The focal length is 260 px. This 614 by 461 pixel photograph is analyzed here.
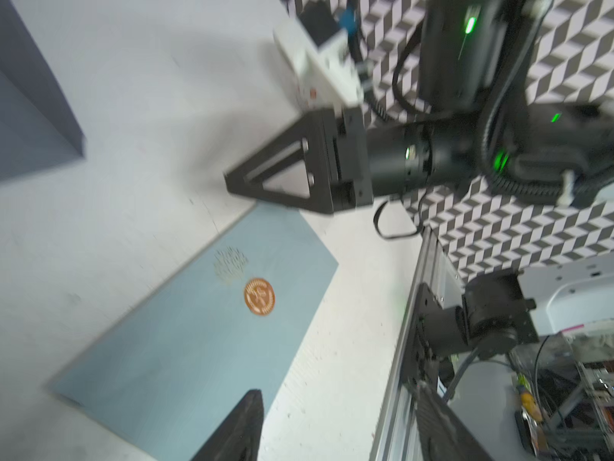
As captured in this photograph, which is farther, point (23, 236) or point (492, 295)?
point (492, 295)

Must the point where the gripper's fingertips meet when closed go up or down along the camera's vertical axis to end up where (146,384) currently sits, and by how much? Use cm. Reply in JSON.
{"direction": "down", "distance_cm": 2.8}

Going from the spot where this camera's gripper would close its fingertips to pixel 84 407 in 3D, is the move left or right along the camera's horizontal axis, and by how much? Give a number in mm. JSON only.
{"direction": "left", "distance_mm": 120}

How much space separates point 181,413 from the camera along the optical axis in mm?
157

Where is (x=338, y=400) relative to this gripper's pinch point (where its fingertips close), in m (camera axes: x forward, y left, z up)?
(0.144, -0.023, -0.096)

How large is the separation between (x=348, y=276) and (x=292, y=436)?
17.5cm

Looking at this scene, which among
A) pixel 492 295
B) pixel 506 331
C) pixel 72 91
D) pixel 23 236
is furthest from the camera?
pixel 492 295

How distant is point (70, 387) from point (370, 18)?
0.62 metres

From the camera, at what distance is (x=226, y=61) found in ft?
1.08

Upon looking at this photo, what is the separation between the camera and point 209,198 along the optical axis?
0.764 feet

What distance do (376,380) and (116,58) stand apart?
0.37 m

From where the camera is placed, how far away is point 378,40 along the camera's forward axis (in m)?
0.51

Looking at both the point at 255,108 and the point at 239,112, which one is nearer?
the point at 239,112

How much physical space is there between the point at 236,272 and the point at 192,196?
2.70 inches

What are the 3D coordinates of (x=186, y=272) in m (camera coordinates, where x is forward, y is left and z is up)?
(0.194, 0.087, -0.030)

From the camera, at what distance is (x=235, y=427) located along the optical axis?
6.8cm

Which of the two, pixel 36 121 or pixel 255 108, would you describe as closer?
pixel 36 121

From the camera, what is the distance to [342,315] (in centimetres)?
28.7

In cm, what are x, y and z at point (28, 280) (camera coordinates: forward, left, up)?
(14.2, 14.1, -2.4)

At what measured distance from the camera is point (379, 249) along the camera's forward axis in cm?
40.9

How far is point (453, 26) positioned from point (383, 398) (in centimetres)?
31.9

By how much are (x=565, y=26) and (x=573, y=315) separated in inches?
16.79

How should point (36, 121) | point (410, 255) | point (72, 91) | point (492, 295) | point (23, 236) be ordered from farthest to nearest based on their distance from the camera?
point (410, 255), point (492, 295), point (72, 91), point (36, 121), point (23, 236)

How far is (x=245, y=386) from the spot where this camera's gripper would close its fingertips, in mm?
121

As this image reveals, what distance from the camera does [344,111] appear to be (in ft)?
0.57

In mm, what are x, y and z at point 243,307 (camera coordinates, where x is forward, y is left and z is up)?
(211, 51, -60)

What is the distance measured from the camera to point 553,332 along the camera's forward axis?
23.9 centimetres
